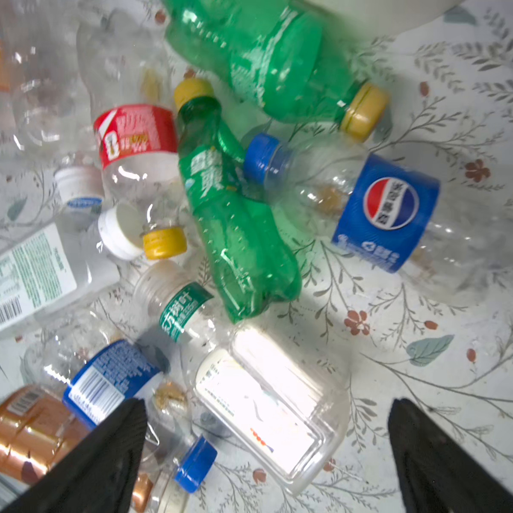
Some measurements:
Suppose a hand passes sideways just in front of the lens, blocking the white barcode label seen at <23, 280> later than the crumpled green bottle seen at <232, 231>. From which side, right or left, did it enter?
(A) right (B) left
Answer: A
Excluding the object nearer the right edge of the view, which one remains, the crumpled green bottle seen at <232, 231> or the white barcode label seen at <23, 280>?
(A) the white barcode label (B) the crumpled green bottle
Answer: A
